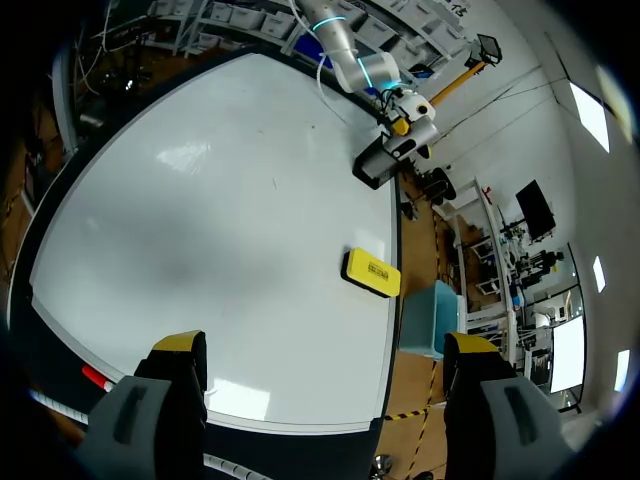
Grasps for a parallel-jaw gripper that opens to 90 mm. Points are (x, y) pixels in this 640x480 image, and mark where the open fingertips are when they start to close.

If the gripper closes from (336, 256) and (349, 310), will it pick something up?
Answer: No

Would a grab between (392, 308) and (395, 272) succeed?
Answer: No

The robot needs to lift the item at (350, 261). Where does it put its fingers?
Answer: [[353, 296], [359, 246]]

